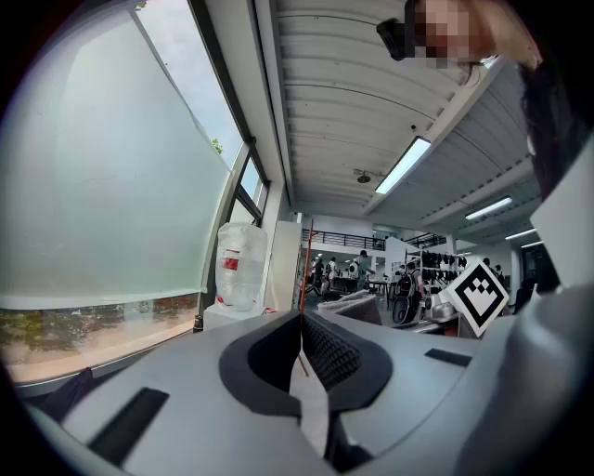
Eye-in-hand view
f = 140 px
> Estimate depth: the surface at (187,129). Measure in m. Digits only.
0.67
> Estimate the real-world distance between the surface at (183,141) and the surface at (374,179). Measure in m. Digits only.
2.76
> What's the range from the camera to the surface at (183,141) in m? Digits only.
0.68
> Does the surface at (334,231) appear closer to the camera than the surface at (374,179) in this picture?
No.
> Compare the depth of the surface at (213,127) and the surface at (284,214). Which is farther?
surface at (284,214)
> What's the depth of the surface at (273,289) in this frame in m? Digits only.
2.02
